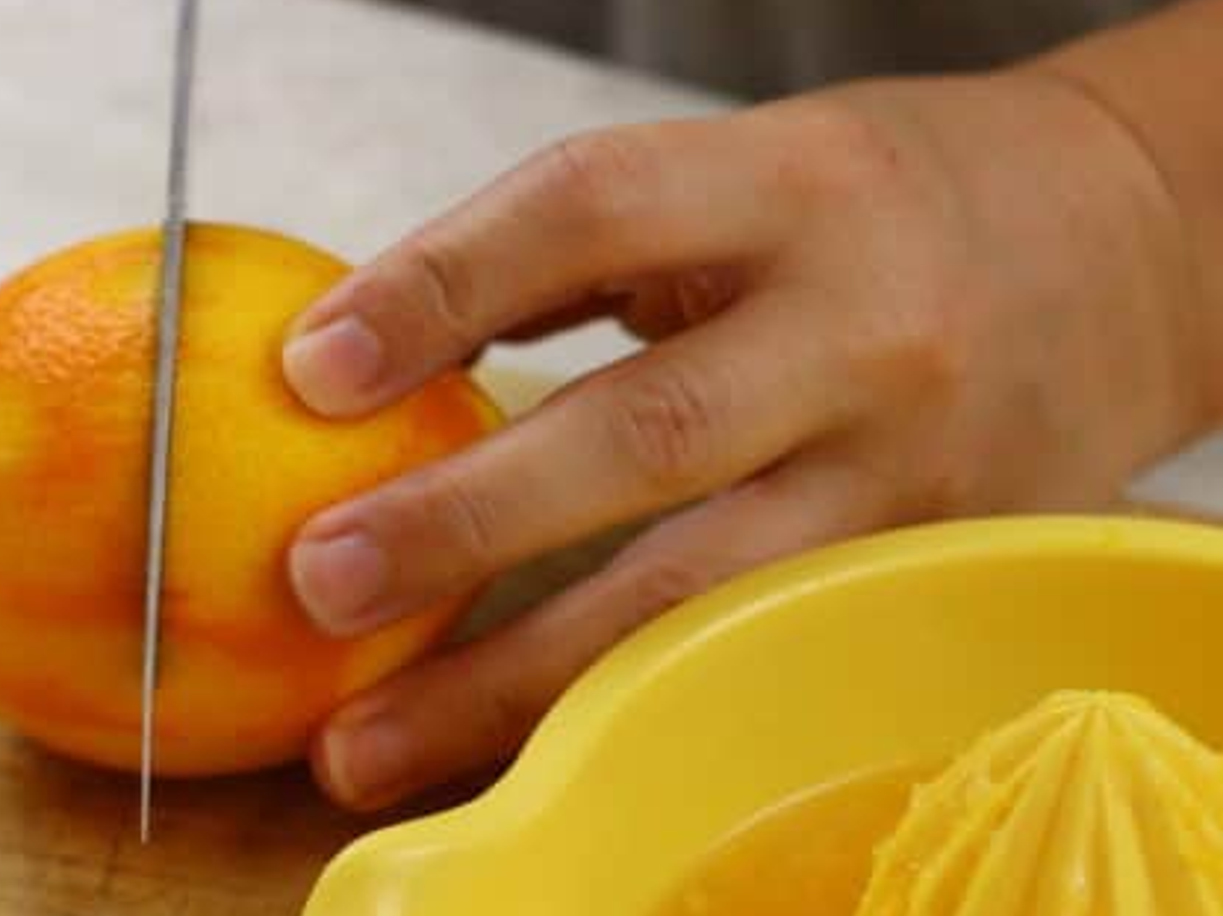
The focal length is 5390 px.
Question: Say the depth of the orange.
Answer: 0.72 m.

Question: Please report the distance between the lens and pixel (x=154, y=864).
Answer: 0.75 m.

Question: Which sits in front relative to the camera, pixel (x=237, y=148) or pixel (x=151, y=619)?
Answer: Pixel (x=151, y=619).

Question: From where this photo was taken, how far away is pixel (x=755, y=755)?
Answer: 0.72 m.

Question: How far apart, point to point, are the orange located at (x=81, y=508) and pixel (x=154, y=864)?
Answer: 0.06 m.

